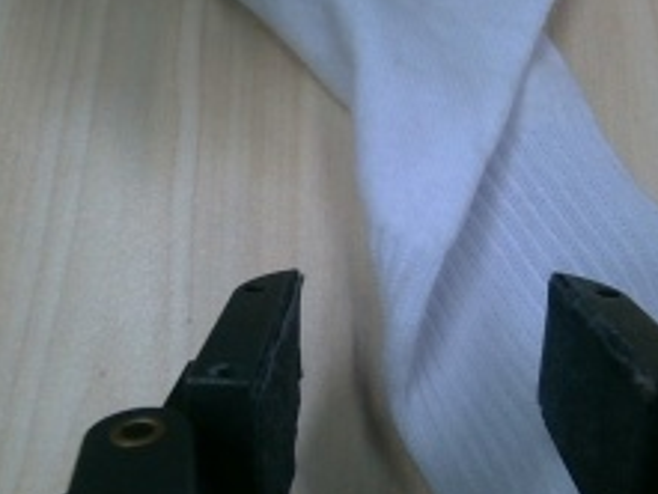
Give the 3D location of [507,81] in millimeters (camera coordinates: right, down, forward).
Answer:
(38, -35, 138)

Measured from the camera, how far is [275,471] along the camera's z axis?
7.5 centimetres

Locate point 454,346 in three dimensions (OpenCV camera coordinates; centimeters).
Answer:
(2.4, 1.9, 12.2)

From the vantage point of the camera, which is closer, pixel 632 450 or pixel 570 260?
pixel 632 450

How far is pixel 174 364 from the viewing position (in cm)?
12.3

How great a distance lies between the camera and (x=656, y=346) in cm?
7.1

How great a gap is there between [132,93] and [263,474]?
0.104m

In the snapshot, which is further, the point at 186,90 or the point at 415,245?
the point at 186,90

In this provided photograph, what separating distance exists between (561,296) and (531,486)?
0.145 feet

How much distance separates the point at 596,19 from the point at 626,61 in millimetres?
13

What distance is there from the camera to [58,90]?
14.9 cm

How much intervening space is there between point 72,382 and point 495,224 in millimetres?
88

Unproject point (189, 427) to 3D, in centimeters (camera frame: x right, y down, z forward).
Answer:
(-1.4, 1.8, 6.6)

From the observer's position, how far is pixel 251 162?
5.51 inches

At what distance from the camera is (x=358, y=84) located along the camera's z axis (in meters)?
0.137

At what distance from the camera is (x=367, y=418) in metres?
0.118

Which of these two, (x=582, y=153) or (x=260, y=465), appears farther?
(x=582, y=153)

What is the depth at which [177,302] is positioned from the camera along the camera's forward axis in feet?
0.421

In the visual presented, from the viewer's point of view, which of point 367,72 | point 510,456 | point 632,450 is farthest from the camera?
point 367,72

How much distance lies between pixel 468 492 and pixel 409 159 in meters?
0.064

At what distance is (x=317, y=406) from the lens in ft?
0.392

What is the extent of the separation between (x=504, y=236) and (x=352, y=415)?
4.7cm

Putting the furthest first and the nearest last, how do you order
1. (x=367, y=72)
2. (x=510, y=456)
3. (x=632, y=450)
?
(x=367, y=72)
(x=510, y=456)
(x=632, y=450)
